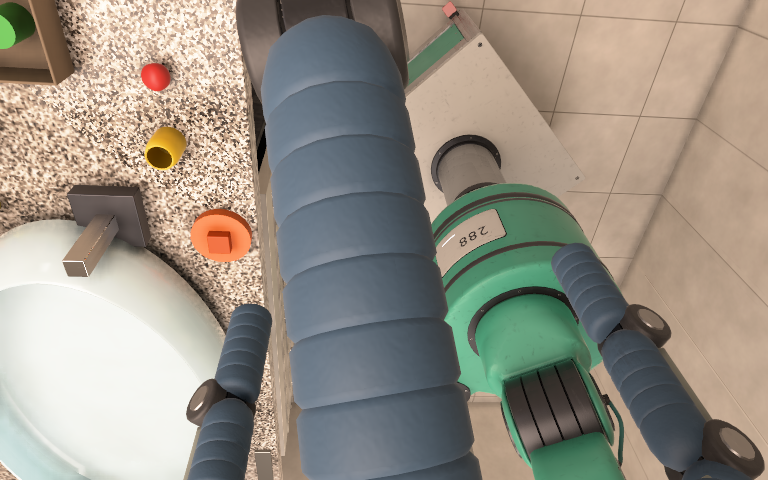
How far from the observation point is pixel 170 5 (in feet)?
2.19

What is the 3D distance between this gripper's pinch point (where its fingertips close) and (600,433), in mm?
639

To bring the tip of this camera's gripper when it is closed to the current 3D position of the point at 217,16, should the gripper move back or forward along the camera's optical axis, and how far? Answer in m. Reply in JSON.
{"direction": "forward", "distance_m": 0.503}

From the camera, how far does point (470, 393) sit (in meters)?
1.00

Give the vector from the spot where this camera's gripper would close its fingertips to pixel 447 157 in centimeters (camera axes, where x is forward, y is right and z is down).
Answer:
(119.6, 16.8, -21.2)

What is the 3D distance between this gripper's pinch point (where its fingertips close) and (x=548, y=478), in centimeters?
59.7

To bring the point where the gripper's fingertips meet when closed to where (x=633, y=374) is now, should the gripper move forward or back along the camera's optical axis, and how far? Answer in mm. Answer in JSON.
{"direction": "back", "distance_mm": 33}

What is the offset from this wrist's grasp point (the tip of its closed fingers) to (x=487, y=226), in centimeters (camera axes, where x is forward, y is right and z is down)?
(74.8, 18.5, -1.4)

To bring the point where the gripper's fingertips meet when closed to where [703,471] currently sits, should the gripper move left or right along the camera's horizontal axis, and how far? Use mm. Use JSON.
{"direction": "right", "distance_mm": 73}

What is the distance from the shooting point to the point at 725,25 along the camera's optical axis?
1.56m

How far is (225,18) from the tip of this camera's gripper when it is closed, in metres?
0.62

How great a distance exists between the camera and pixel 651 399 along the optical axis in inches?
5.33

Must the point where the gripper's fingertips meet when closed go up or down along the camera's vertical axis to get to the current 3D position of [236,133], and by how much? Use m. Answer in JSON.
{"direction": "up", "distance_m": 0.152}

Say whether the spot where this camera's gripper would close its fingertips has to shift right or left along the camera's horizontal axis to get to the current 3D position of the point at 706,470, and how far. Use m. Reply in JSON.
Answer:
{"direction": "right", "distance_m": 0.073}

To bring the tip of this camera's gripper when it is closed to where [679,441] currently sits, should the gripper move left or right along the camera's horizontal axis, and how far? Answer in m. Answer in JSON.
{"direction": "right", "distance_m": 0.070}

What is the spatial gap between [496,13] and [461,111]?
39.0 centimetres

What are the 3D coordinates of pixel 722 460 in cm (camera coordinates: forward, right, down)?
(12.1, 8.0, 5.2)

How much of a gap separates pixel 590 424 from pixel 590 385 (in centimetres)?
5.3

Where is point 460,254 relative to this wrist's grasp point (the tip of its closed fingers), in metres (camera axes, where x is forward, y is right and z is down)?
(0.741, 0.135, 0.036)

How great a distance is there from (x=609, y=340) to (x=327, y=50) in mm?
137
